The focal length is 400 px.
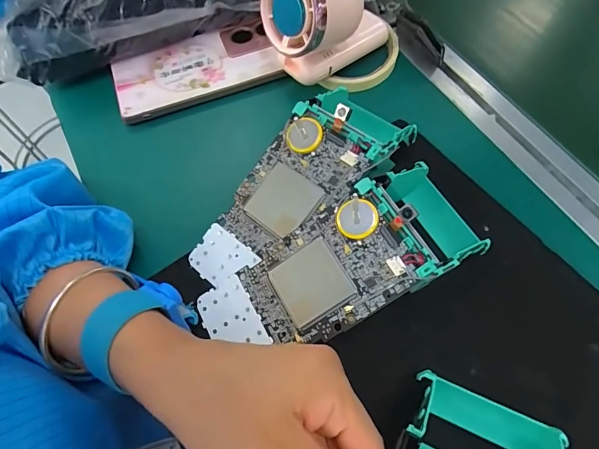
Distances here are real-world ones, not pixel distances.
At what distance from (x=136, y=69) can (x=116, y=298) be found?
236 millimetres

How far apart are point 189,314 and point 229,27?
0.887ft

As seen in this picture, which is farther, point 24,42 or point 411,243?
point 24,42

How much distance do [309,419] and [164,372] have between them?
0.215ft

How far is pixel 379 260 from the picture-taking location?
0.225m

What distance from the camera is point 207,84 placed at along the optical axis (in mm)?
341

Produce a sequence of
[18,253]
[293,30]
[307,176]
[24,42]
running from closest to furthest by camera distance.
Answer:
[18,253] < [307,176] < [293,30] < [24,42]

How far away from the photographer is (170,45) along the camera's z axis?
359mm

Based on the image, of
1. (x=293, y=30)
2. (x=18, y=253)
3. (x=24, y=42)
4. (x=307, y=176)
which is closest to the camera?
(x=18, y=253)

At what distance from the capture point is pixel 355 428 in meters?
0.173

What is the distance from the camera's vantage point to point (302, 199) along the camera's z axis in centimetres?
25.3

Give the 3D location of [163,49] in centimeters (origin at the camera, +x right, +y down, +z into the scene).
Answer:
(-12.3, -15.8, 35.7)

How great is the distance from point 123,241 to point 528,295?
26.1 cm

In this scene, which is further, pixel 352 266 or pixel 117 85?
pixel 117 85

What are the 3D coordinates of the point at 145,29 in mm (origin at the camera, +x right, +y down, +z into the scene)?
(-128, -163, 330)

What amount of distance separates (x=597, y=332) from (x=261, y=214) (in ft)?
0.710

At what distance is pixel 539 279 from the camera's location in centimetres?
25.6

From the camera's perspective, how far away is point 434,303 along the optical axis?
0.809ft

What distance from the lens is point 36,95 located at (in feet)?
2.717

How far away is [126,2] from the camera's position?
323 mm

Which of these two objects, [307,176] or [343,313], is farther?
[307,176]

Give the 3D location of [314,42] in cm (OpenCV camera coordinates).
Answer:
(1.1, -12.9, 28.1)

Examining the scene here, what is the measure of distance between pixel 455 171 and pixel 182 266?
20.4 cm
